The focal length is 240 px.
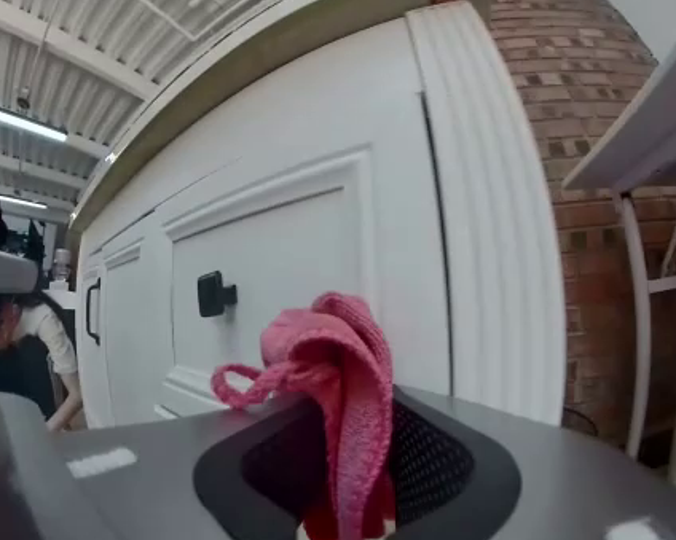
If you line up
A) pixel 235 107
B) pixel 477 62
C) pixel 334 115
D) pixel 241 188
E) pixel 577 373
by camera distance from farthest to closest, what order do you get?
pixel 577 373 > pixel 235 107 > pixel 241 188 > pixel 334 115 > pixel 477 62

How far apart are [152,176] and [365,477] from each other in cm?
39.6

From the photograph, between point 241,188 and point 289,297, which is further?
point 241,188

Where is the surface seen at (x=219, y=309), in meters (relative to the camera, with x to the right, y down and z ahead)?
(-0.082, 0.027, 0.159)

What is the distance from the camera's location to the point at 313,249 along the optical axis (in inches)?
5.55

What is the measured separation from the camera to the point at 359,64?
138 millimetres

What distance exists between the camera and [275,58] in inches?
6.81

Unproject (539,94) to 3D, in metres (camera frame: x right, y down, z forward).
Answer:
(0.552, -0.505, 0.445)

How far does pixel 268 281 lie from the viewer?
15.7cm

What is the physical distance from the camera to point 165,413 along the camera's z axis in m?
0.22

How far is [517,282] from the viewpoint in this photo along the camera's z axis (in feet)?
0.28

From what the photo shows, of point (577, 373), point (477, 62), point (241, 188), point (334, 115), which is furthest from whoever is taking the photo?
point (577, 373)

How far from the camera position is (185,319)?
0.20 metres

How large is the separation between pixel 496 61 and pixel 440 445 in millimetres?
185

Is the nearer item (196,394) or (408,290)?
(408,290)

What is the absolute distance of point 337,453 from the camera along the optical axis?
0.297ft

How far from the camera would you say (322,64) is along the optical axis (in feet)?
0.51

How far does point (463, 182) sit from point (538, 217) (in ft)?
0.12

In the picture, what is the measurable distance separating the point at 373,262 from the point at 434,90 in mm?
104

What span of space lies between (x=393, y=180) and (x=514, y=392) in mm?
116

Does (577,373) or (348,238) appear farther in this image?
(577,373)

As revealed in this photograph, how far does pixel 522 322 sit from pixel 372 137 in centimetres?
12.2

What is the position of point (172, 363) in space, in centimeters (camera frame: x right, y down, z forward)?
(-16.6, 9.2, 21.0)
